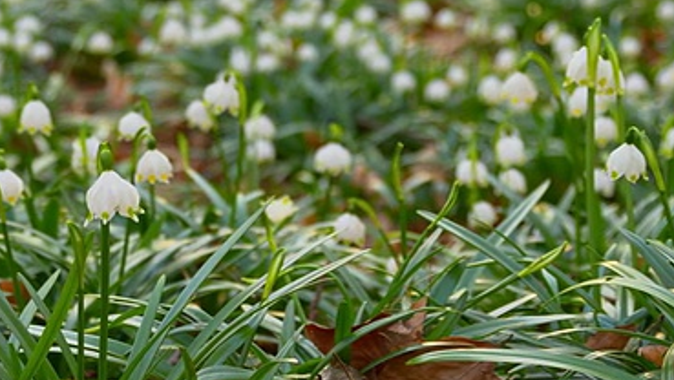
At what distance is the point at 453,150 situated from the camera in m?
5.09

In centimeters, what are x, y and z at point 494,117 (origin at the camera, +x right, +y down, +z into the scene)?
(70, -33, 529)

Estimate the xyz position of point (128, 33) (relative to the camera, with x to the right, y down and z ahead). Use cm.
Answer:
(-116, -87, 644)

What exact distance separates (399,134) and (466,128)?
36 centimetres

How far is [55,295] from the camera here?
2.98 meters

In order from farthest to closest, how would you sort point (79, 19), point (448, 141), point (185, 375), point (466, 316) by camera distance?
point (79, 19), point (448, 141), point (466, 316), point (185, 375)

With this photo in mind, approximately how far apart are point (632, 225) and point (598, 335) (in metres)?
0.39

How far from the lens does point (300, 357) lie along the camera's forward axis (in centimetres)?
265

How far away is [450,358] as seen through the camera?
244 cm

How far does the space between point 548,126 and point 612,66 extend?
230 cm

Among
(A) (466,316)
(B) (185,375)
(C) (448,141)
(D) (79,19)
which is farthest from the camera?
(D) (79,19)

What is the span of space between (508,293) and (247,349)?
3.14 feet

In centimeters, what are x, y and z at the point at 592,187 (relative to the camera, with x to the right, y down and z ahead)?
(64, -1, 299)

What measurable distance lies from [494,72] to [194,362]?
378 centimetres

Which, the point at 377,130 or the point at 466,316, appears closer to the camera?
the point at 466,316

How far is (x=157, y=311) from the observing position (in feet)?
8.65

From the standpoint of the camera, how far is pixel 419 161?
513 cm

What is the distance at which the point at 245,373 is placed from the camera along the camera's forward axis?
93.9 inches

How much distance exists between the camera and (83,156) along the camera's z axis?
10.9 feet

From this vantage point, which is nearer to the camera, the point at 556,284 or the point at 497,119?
the point at 556,284

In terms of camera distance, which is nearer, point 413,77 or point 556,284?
point 556,284

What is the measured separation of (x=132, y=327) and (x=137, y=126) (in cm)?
82

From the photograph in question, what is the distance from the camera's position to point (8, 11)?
20.7 ft
